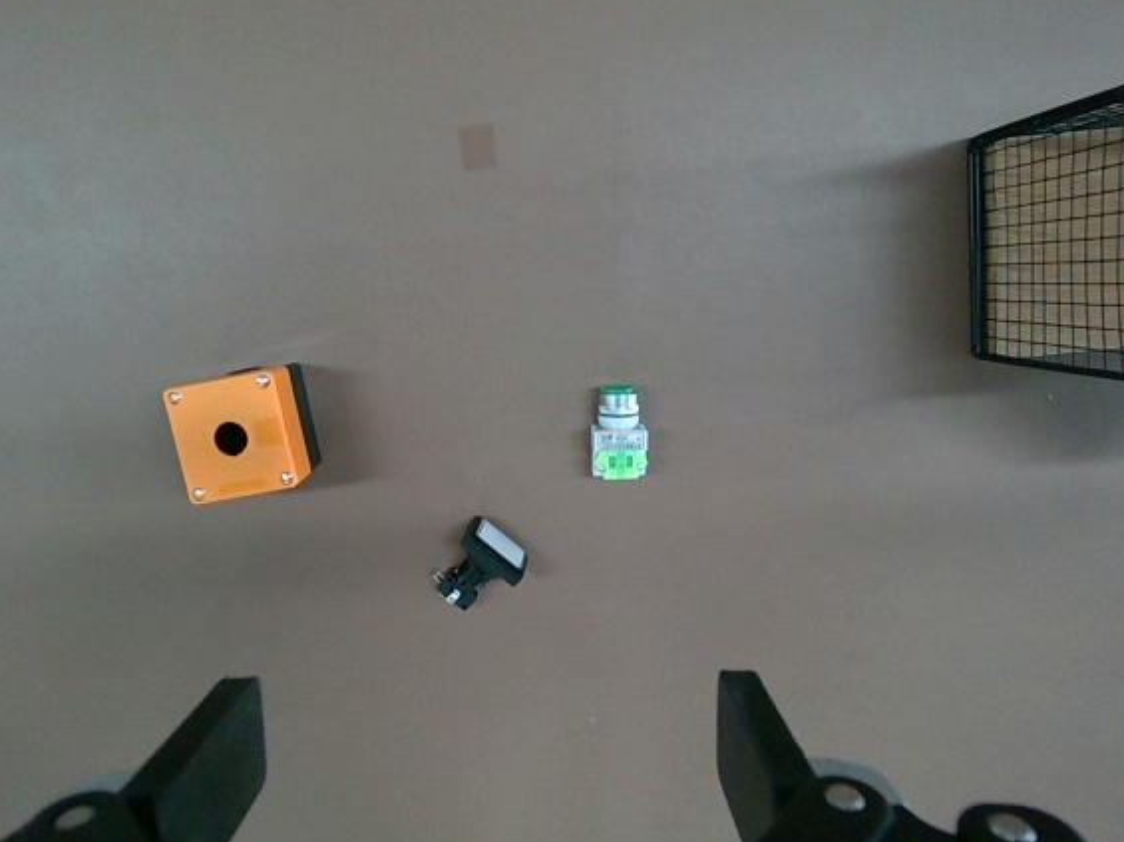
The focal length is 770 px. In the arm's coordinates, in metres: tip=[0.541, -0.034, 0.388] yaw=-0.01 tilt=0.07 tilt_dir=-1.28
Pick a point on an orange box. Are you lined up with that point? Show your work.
Orange box: pixel (243, 430)
Going straight down, the gripper lands at: (518, 403)
Error right in the picture ~ -0.177 m
Error up in the picture ~ -0.006 m
Picture right, in the arm's axes = (cos(yaw), sin(yaw)) = (cos(-0.01), sin(-0.01)) = (1.000, -0.010)
Picture up, in the arm's axes = (-sin(yaw), cos(yaw)) = (0.010, 1.000)
Move = error right * picture right + error up * picture up = -0.177 * (1.000, -0.010) + (-0.006) * (0.010, 1.000) = (-0.177, -0.004) m
Target = tip + move = (0.541, -0.034) + (-0.177, -0.004) = (0.364, -0.038) m
Length of the move = sqrt((-0.177)**2 + (-0.004)**2) = 0.177 m
Lined up (within 0.02 m)? 0.177 >= 0.02, so no
